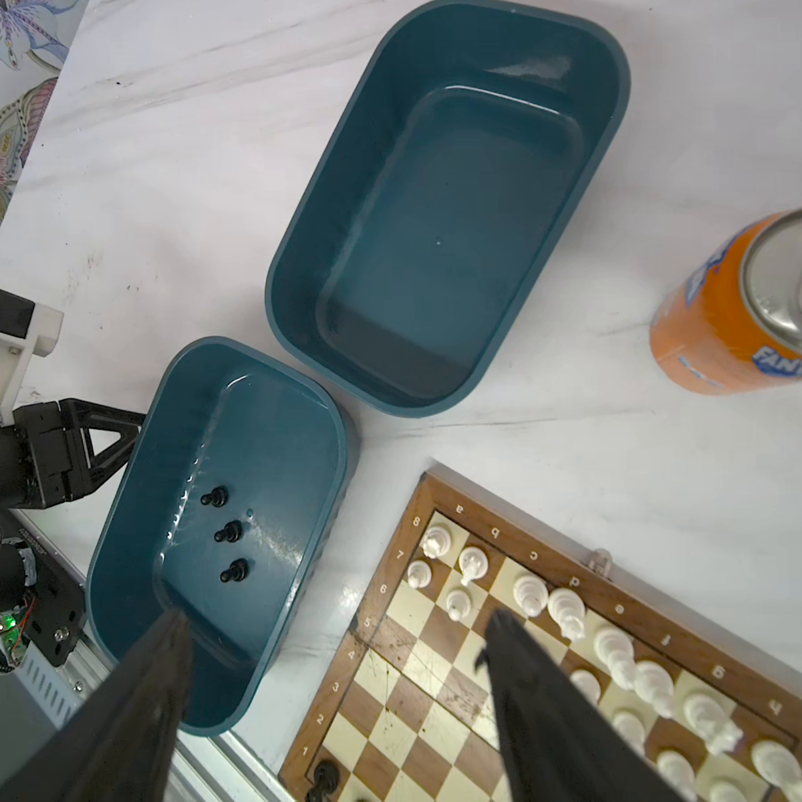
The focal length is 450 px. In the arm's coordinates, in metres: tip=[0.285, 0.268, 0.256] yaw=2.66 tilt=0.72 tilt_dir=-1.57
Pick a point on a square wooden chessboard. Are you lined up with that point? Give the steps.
Square wooden chessboard: pixel (400, 722)
Spot straight below the gripper: (458, 511)
Offset right in the image ~ -0.045 m
Offset up in the image ~ -0.131 m
Image right, in the arm's axes = (cos(yaw), sin(yaw)) = (cos(2.66), sin(2.66)) = (-0.886, 0.463)
Image up, in the arm's axes = (-sin(yaw), cos(yaw)) = (-0.463, -0.886)
Move = offset right * image right + offset up * image up = -0.045 * (-0.886, 0.463) + (-0.131) * (-0.463, -0.886) = (0.101, 0.095) m
Goal = tip + move = (0.285, 0.268) + (0.101, 0.095) = (0.386, 0.363) m
Length of the move = sqrt(0.101**2 + 0.095**2) = 0.139 m
Lined up (within 0.02 m)? 0.139 >= 0.02, so no
